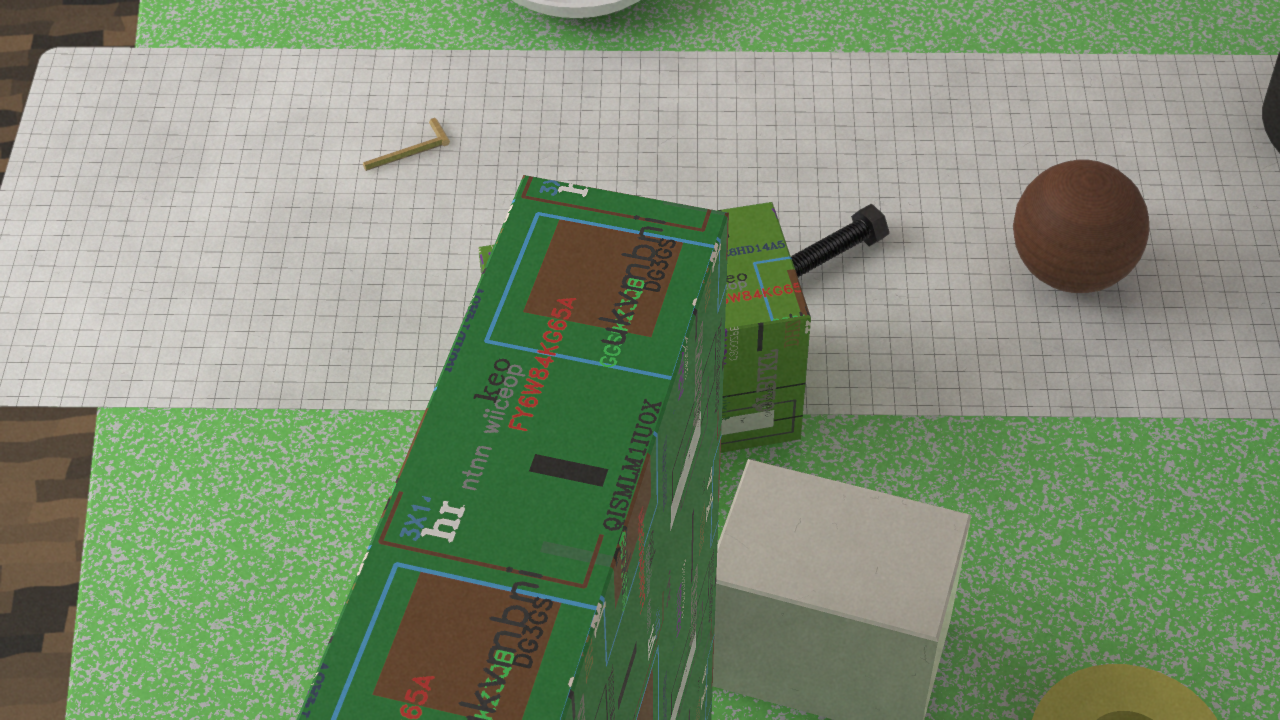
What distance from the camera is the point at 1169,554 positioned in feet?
2.619

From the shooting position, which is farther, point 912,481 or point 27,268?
point 27,268

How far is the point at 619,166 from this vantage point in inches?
36.79

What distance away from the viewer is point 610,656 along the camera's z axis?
0.476m

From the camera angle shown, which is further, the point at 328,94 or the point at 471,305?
the point at 328,94

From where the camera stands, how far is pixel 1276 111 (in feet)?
3.032

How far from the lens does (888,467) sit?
82.6cm

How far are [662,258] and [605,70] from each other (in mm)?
475

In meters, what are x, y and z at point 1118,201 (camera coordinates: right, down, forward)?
(0.198, -0.065, 0.844)

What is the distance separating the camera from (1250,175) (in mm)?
927

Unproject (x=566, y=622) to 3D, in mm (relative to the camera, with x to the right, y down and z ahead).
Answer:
(-16, 57, 447)

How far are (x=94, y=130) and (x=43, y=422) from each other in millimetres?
1151

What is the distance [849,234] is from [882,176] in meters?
0.051

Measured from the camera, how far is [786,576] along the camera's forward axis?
2.323 ft

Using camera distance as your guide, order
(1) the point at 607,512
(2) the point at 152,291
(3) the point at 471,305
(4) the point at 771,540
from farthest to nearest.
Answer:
(2) the point at 152,291 → (4) the point at 771,540 → (3) the point at 471,305 → (1) the point at 607,512

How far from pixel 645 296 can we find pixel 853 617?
0.753 ft

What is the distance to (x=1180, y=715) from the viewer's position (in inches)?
28.83
